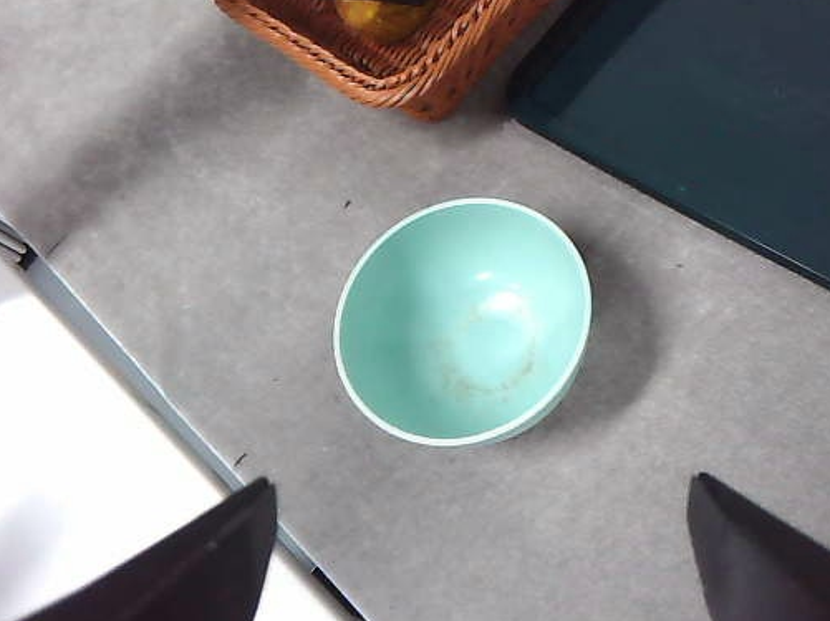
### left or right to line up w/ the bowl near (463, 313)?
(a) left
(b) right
a

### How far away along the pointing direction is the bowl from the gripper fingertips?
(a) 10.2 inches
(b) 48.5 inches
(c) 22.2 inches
a

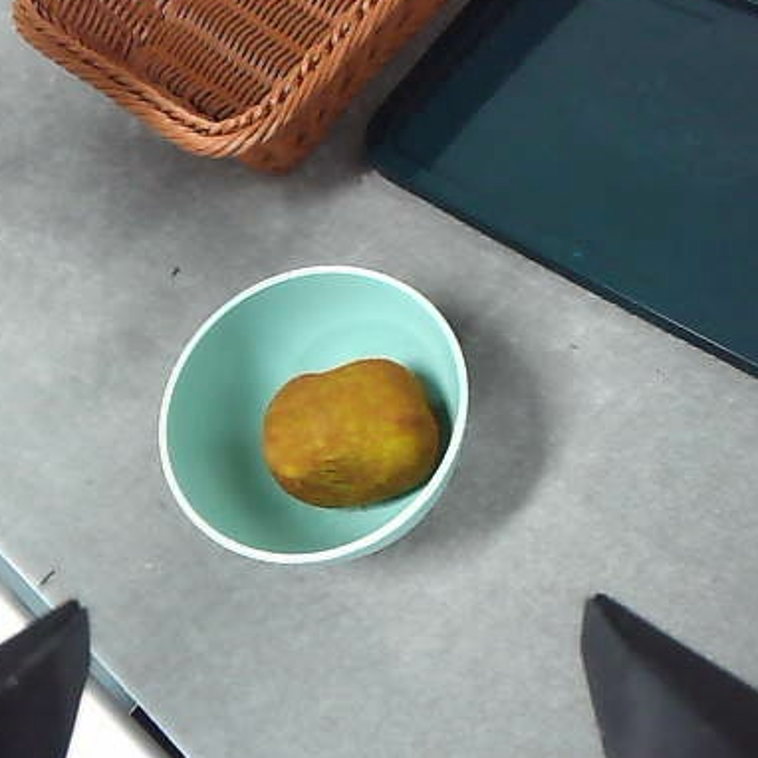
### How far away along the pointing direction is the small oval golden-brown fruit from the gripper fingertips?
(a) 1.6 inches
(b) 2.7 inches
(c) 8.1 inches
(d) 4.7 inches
c

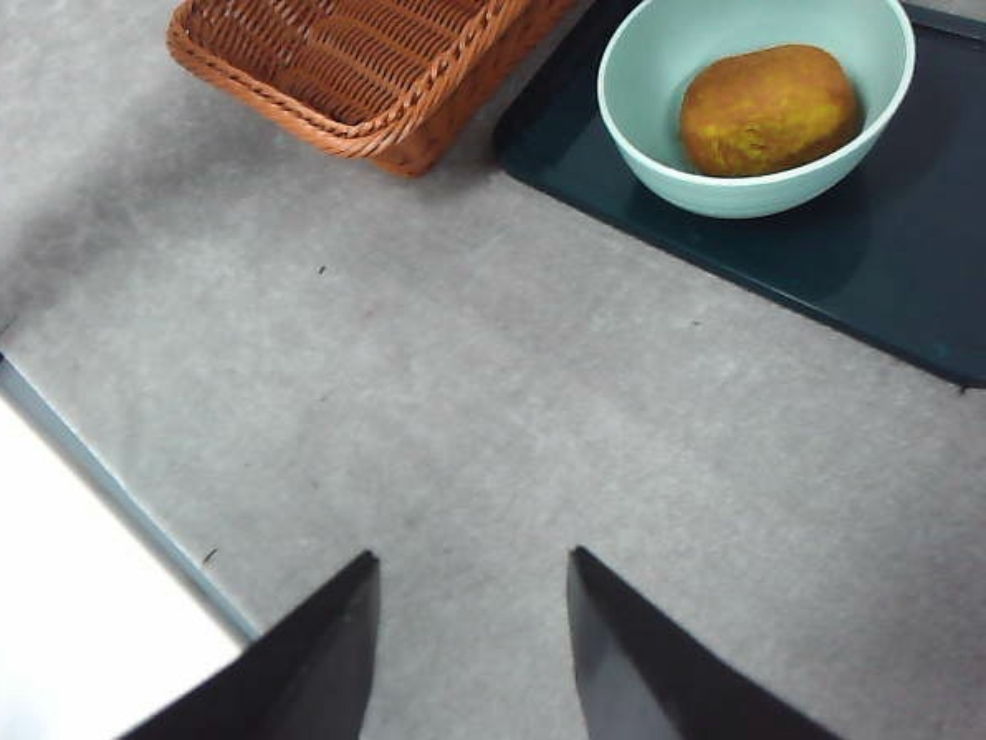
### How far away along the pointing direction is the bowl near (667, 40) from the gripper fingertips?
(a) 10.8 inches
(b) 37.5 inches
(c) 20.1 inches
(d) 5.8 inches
a

